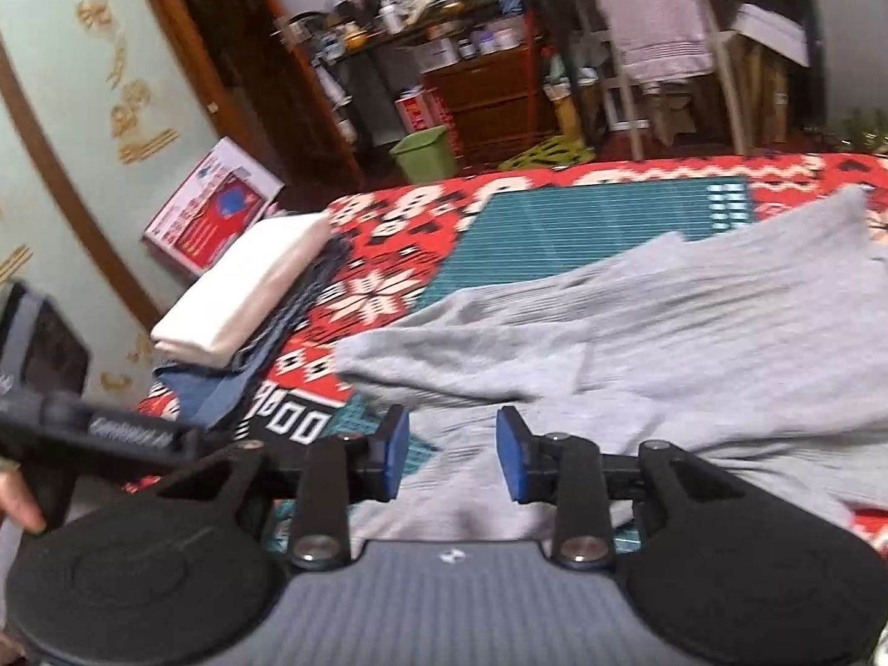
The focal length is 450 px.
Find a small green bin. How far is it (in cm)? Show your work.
Location: (426, 151)
Edge pixels: (397, 165), (451, 149)
Apparent size = √((451 - 397)² + (165 - 149)²) = 56 px
Actual size ≈ 25.5 cm
Distance = focal length × actual size / apparent size = 450 × 25.5 / 56 = 204.9 cm
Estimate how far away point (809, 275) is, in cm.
25.5
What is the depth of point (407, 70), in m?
2.337
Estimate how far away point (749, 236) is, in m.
0.304
